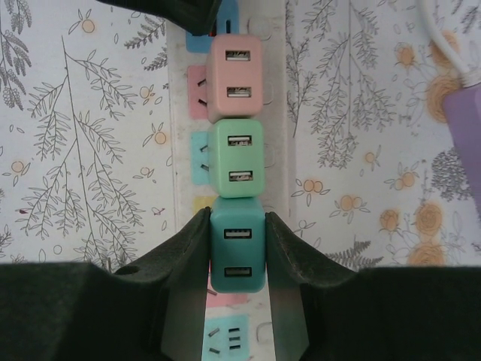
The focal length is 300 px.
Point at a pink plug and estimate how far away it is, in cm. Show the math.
Location: (234, 59)
Edges: (233, 34), (235, 116)
Size in pixels = √((235 - 233)² + (116 - 34)²) = 82 px
True size ≈ 3.8 cm
Depth = focal length × true size / size in pixels = 300 × 3.8 / 82 = 13.9 cm
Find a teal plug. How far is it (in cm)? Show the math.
Location: (237, 219)
Edges: (237, 198), (238, 291)
Size in pixels = √((238 - 237)² + (291 - 198)²) = 93 px
True size ≈ 4.4 cm
Depth = focal length × true size / size in pixels = 300 × 4.4 / 93 = 14.2 cm
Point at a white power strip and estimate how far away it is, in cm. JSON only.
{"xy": [261, 18], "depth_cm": 19.2}
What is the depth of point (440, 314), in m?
0.031
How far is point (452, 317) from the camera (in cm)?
3.1
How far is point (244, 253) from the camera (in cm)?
13.5
